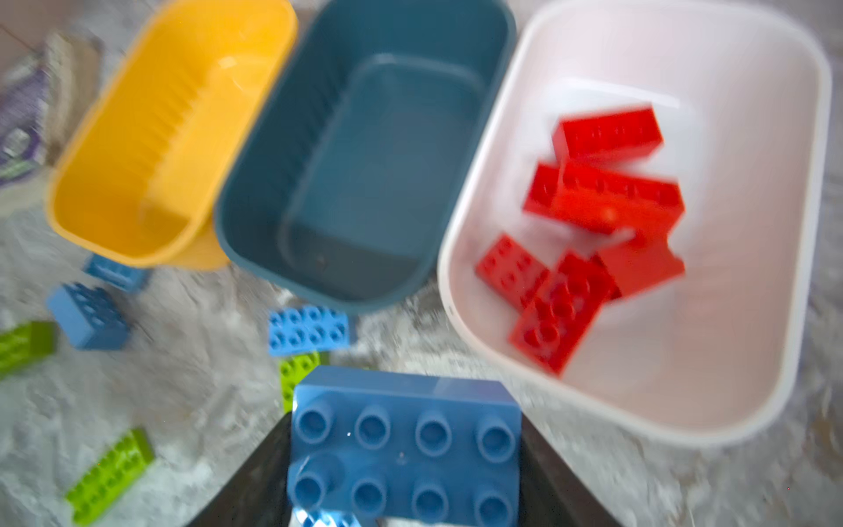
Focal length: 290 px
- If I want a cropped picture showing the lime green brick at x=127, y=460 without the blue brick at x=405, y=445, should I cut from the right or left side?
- right
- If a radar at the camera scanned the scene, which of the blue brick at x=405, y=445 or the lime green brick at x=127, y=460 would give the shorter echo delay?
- the blue brick
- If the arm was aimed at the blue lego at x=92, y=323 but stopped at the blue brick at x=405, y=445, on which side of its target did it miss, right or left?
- right
